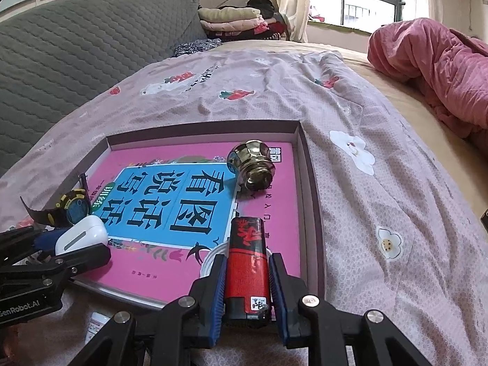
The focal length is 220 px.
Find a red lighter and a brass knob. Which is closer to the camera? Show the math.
Red lighter: at (246, 293), depth ≈ 10.0 cm
Brass knob: at (248, 160), depth ≈ 18.7 cm
Depths: 10.0 < 18.7
Answer: red lighter
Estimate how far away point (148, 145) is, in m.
0.29
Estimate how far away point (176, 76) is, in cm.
56.6
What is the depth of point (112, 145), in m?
0.29
